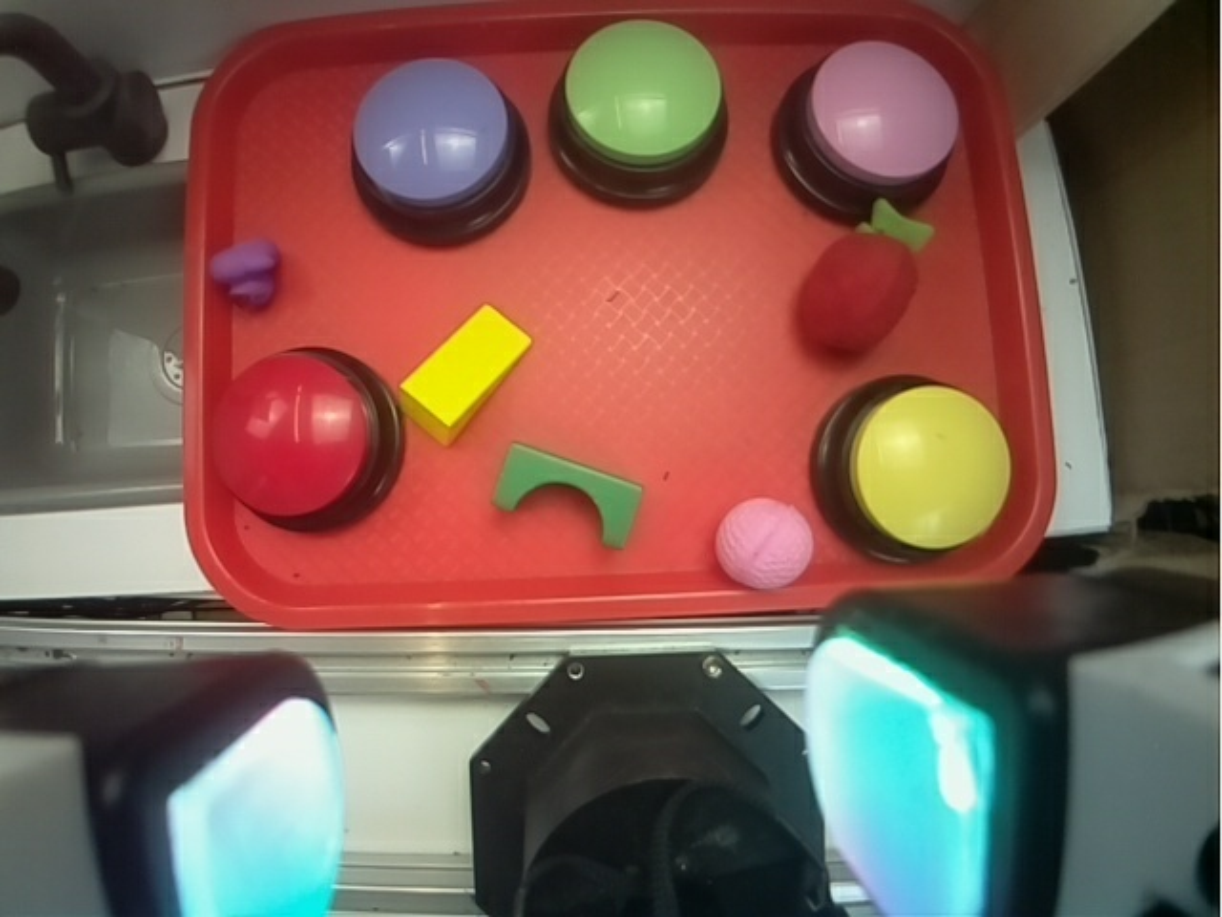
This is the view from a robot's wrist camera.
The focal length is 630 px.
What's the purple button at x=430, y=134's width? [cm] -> 7.0
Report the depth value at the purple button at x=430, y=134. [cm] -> 27.2
